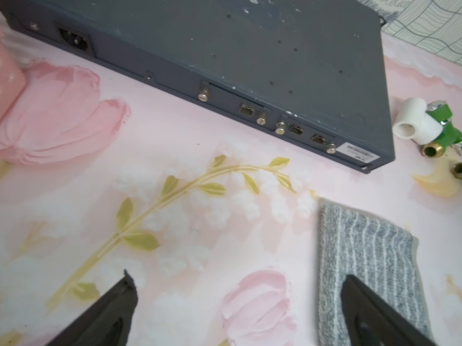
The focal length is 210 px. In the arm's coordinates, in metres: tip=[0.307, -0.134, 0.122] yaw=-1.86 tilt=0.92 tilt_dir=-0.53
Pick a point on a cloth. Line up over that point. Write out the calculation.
Cloth: pixel (367, 248)
Going straight down, the gripper lands at: (203, 278)
Gap right in the image: about 0.182 m
Gap up in the image: about 0.026 m
Image right, in the arm's axes = (cos(yaw), sin(yaw)) = (cos(-1.86), sin(-1.86)) = (-0.285, -0.958)
Image up, in the arm's axes = (-sin(yaw), cos(yaw)) = (0.958, -0.285)
Move = gap right * image right + gap up * image up = 0.182 * (-0.285, -0.958) + 0.026 * (0.958, -0.285) = (-0.027, -0.182) m
New position = tip + move = (0.307, -0.134) + (-0.027, -0.182) = (0.280, -0.316) m
Distance to move = sqrt((-0.027)^2 + (-0.182)^2) = 0.184 m
Already lined up (within 0.02 m)? 0.184 >= 0.02, so no
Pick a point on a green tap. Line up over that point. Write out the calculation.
Green tap: pixel (451, 136)
Going straight down, the gripper lands at: (203, 278)
Gap right in the image: about 0.373 m
Gap up in the image: about 0.185 m
Image right, in the arm's axes = (cos(yaw), sin(yaw)) = (cos(-1.86), sin(-1.86)) = (-0.285, -0.958)
Image up, in the arm's axes = (-sin(yaw), cos(yaw)) = (0.958, -0.285)
Move = gap right * image right + gap up * image up = 0.373 * (-0.285, -0.958) + 0.185 * (0.958, -0.285) = (0.071, -0.410) m
New position = tip + move = (0.307, -0.134) + (0.071, -0.410) = (0.378, -0.544) m
Distance to move = sqrt(0.071^2 + (-0.410)^2) = 0.416 m
Already lined up (within 0.02 m)? 0.416 >= 0.02, so no
